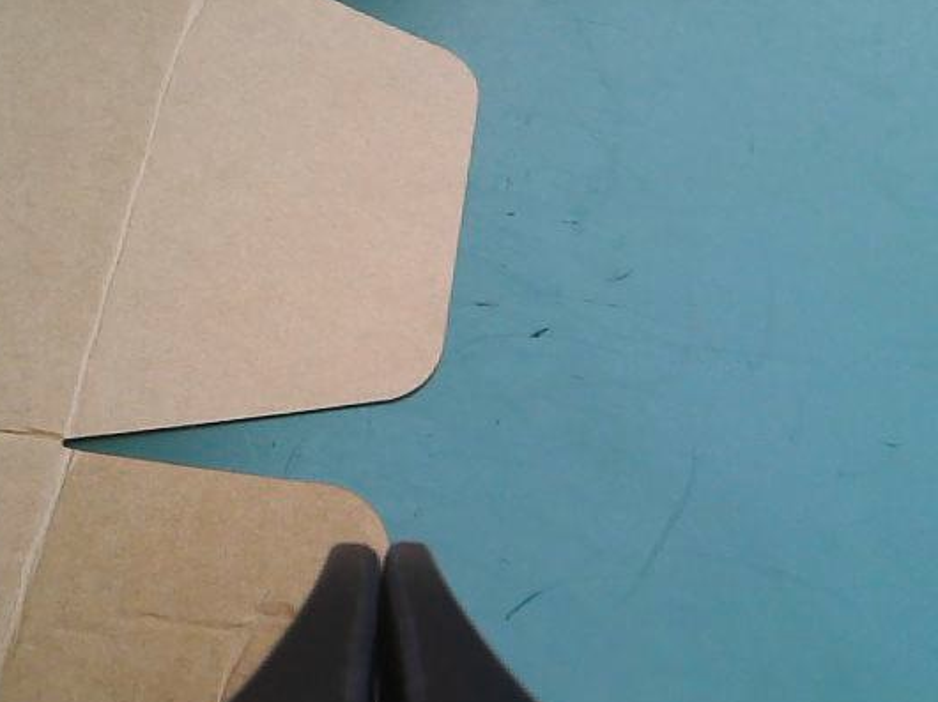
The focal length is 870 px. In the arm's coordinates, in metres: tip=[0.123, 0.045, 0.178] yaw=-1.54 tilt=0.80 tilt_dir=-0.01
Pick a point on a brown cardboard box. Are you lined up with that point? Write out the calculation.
Brown cardboard box: pixel (98, 213)
Going straight down, the gripper lands at: (355, 681)
Gap right in the picture ≈ -0.081 m
Gap up in the picture ≈ 0.134 m
Picture right, in the arm's axes = (cos(yaw), sin(yaw)) = (cos(-1.54), sin(-1.54)) = (0.031, -1.000)
Picture up, in the arm's axes = (-sin(yaw), cos(yaw)) = (1.000, 0.031)
Move = gap right · picture right + gap up · picture up = -0.081 · (0.031, -1.000) + 0.134 · (1.000, 0.031) = (0.131, 0.085) m
New position = tip + move = (0.123, 0.045) + (0.131, 0.085) = (0.254, 0.130) m
Distance to move = √(0.131² + 0.085²) = 0.156 m
Lined up (within 0.02 m)? 0.156 ≥ 0.02, so no
